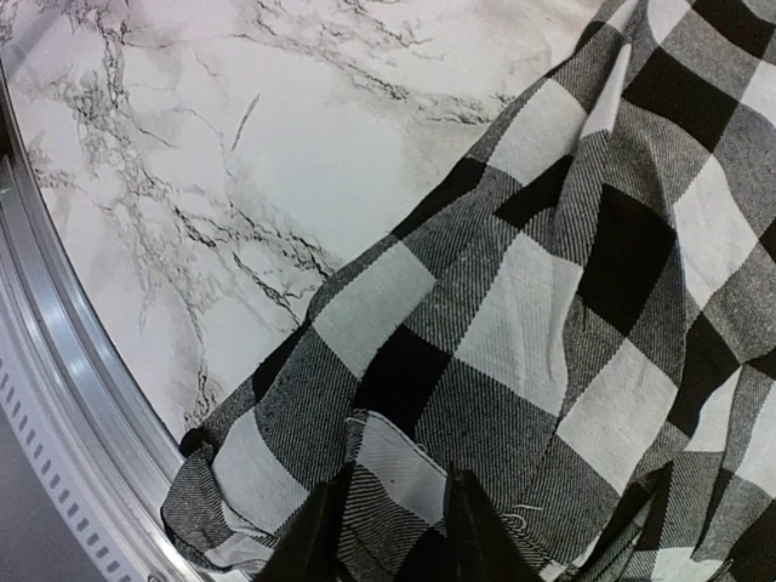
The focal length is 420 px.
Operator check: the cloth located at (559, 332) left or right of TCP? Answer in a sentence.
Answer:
To bring the tool in line with the cloth located at (559, 332), nudge it right.
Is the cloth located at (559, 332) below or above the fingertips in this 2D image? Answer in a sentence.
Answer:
In the 2D image, the cloth located at (559, 332) is above the fingertips.
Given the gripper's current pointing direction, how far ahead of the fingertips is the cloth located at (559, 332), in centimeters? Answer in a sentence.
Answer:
The gripper's remaining advance to be level with the cloth located at (559, 332) is 3.6 centimeters.
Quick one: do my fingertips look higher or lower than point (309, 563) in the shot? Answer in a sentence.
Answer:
The fingertips are higher in the shot.
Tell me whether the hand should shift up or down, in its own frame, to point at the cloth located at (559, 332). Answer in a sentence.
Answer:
To aim directly at the cloth located at (559, 332), the end effector must shift, in its own frame, up.
